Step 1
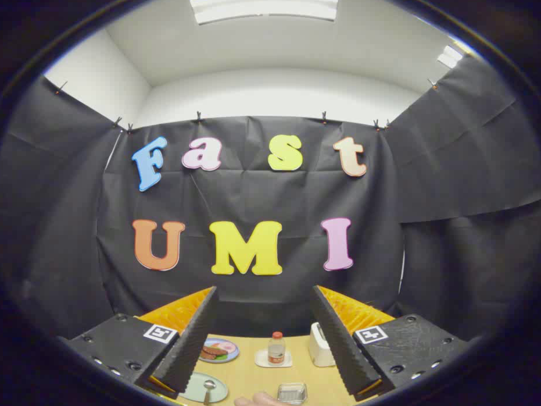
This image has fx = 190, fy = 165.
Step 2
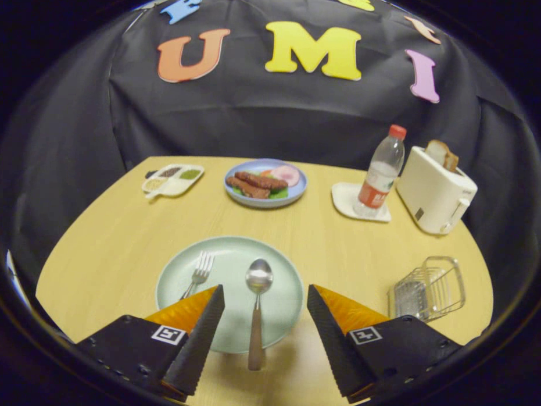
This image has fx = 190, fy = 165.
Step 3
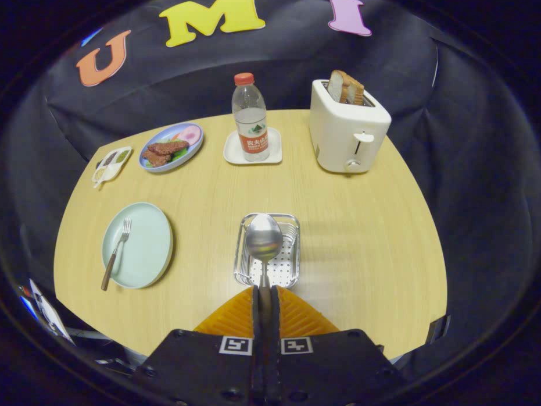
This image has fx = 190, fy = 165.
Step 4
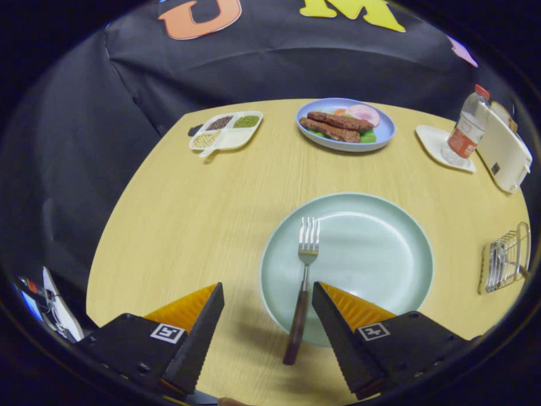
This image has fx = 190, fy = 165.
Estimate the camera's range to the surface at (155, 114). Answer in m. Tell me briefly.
Looks like 0.663 m.
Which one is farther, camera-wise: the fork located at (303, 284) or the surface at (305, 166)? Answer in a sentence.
The surface at (305, 166) is more distant.
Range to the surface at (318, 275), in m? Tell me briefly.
0.203 m from the camera.
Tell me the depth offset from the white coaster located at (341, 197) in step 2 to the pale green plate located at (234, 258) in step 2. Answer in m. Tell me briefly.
Around -0.151 m, I think.
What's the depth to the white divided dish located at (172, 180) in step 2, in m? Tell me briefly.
Maybe 0.478 m.
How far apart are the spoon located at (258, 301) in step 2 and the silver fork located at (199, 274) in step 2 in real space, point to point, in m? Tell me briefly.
Approximately 0.104 m.
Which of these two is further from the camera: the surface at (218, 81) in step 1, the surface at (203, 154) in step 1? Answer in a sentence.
My answer is the surface at (218, 81) in step 1.
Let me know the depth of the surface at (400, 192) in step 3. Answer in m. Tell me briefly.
Estimated at 0.355 m.
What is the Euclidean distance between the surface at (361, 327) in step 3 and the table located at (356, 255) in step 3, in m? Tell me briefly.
About 0.153 m apart.
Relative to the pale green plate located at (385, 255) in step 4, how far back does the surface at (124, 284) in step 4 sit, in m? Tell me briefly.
0.043 m behind.
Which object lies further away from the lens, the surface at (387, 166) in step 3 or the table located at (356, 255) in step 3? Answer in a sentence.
That's the surface at (387, 166) in step 3.
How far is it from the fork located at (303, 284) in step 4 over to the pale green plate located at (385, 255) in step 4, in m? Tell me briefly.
About 0.113 m, straight-line.
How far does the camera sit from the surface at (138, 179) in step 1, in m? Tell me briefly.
Depth: 0.967 m.
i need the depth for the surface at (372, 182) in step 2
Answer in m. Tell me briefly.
0.336 m or so.
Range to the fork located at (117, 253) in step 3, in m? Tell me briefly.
Somewhere near 0.303 m.
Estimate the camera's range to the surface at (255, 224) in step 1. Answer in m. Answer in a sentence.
The surface at (255, 224) in step 1 sits about 0.932 m away.
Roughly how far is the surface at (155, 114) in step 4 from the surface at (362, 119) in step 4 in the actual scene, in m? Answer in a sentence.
I'd say 0.853 m.
